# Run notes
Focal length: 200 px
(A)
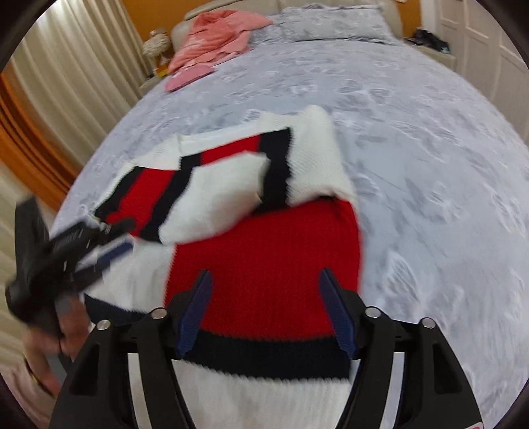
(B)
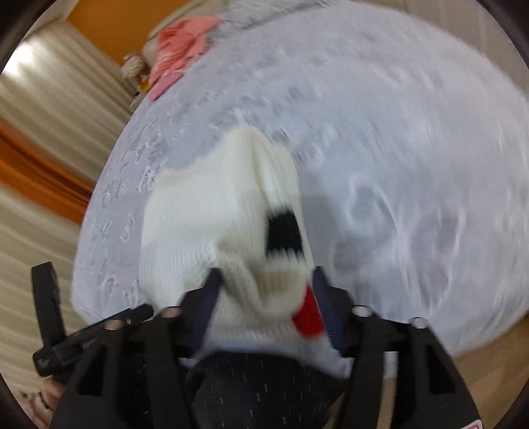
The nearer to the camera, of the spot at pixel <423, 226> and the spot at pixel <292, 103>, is the spot at pixel <423, 226>.
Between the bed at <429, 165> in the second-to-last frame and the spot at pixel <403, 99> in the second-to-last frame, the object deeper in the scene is the spot at pixel <403, 99> in the second-to-last frame.
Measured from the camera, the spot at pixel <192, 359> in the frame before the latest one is 17.7 centimeters away.
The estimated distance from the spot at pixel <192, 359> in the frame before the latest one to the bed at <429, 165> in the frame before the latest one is 40.5 centimeters.
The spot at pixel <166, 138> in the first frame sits 45.0 centimeters from the camera.
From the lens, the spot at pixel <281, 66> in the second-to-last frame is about 55.5 centimeters away.
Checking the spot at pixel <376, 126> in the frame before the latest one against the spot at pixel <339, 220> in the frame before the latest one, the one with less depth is the spot at pixel <339, 220> in the frame before the latest one.
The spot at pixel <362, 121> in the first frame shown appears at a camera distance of 30.6 centimeters.
